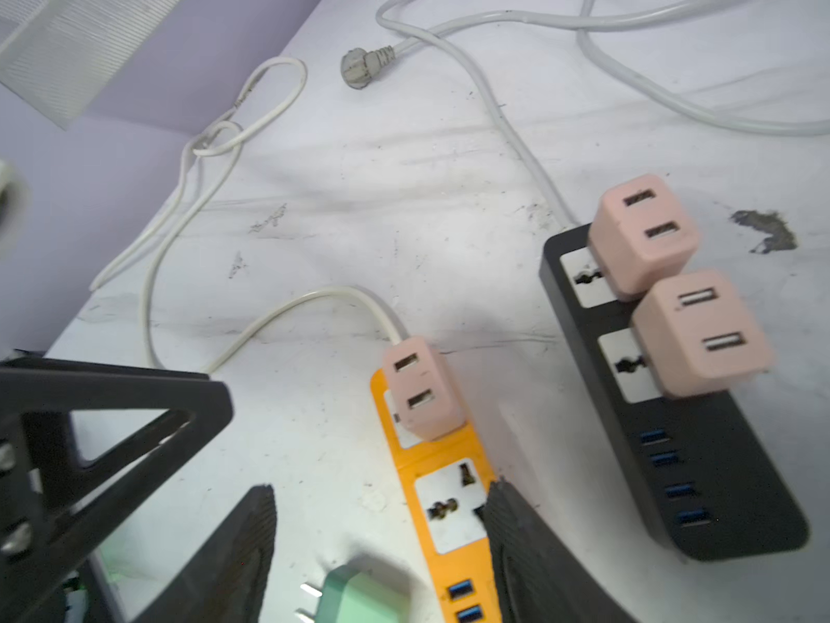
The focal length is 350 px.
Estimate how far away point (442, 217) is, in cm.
28.8
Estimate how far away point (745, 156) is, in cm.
22.4
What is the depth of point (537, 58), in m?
0.315
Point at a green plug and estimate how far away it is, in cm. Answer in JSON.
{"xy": [356, 600], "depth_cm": 18.4}
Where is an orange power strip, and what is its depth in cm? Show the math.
Position in the image: (432, 463)
Endpoints: (408, 506), (494, 479)
Size in pixels = sqrt((494 - 408)^2 + (506 - 479)^2) = 90 px
Physical size ≈ 4.8 cm
Distance = focal length * physical size / size in pixels = 350 * 4.8 / 90 = 18.7 cm
